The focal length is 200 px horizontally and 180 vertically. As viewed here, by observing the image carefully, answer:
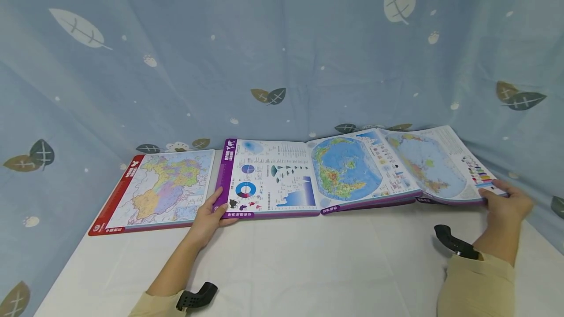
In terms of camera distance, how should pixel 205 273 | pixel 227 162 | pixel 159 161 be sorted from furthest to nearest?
pixel 159 161 → pixel 227 162 → pixel 205 273

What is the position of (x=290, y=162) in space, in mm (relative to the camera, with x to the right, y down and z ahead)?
(19, 12, 598)

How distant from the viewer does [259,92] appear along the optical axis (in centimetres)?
51.6

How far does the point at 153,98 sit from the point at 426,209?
72.4 cm

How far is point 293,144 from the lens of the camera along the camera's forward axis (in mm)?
660

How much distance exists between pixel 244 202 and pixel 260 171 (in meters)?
0.111

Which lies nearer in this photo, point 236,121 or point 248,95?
point 248,95

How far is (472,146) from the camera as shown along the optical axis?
55.0cm

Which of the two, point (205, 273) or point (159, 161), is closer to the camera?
point (205, 273)

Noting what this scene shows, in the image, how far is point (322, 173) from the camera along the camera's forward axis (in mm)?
555

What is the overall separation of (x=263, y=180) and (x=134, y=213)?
32.7cm

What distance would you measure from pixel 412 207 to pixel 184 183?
588 millimetres

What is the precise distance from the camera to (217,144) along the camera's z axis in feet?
2.152

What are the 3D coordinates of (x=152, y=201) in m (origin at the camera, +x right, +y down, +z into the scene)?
(-0.339, 0.124, 0.525)

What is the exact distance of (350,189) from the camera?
0.491 m

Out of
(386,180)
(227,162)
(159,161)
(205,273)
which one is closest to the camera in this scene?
(205,273)

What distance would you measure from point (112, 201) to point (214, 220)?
318 millimetres

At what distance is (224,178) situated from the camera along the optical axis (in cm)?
53.5

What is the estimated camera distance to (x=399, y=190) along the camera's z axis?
0.454 metres

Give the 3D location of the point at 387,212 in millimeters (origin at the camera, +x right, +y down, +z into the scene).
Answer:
(244, 143, 483)

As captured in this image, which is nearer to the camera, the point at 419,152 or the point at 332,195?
the point at 332,195

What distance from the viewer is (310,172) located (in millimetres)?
574

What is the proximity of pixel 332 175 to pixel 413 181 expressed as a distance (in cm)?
18.0
